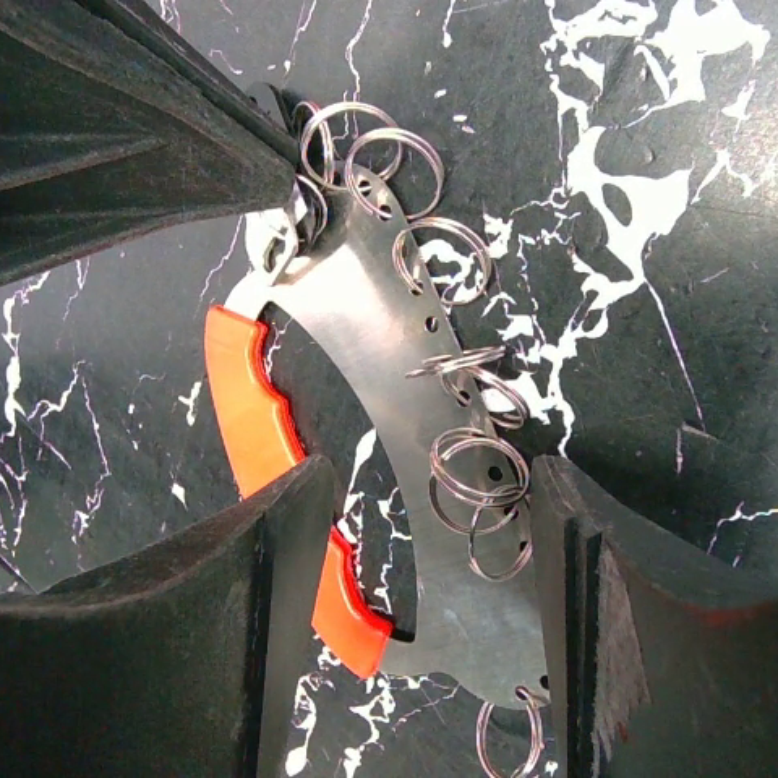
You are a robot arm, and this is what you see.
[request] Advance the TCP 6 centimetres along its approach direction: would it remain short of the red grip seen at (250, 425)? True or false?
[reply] False
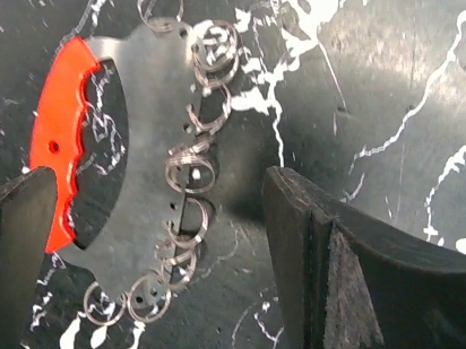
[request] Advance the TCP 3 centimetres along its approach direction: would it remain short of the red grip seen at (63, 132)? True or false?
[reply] True
